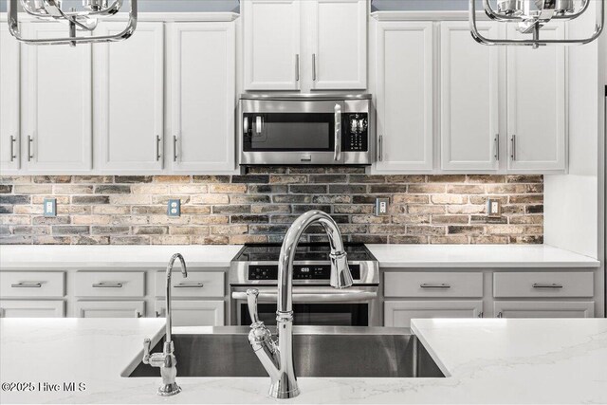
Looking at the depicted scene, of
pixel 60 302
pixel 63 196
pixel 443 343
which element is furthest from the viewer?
pixel 63 196

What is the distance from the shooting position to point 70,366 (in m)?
1.14

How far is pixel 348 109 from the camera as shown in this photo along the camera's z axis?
2891 millimetres

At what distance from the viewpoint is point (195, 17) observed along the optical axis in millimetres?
2939

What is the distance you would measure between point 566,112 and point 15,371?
2.99m

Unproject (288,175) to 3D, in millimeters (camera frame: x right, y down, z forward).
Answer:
(-96, -173, 3275)

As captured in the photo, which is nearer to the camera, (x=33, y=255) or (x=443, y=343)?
(x=443, y=343)

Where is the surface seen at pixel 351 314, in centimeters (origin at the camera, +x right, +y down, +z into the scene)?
(25, 59, 264)

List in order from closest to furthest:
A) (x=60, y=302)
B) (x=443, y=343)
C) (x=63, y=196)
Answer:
(x=443, y=343), (x=60, y=302), (x=63, y=196)

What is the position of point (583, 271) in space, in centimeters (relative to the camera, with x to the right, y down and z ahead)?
(150, 37, 268)

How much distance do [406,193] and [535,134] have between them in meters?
0.84

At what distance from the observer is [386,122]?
296 centimetres

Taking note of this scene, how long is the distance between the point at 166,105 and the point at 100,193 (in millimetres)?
790

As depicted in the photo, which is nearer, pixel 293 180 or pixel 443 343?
pixel 443 343

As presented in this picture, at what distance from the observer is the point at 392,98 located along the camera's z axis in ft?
9.71

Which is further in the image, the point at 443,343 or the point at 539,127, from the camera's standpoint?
the point at 539,127

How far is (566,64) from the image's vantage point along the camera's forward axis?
9.62 ft

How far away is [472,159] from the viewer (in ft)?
9.70

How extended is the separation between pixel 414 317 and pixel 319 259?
59 cm

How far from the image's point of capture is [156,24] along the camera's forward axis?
294cm

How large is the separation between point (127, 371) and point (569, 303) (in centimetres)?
239

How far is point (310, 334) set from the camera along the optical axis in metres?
1.48

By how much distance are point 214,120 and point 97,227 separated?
1094 millimetres
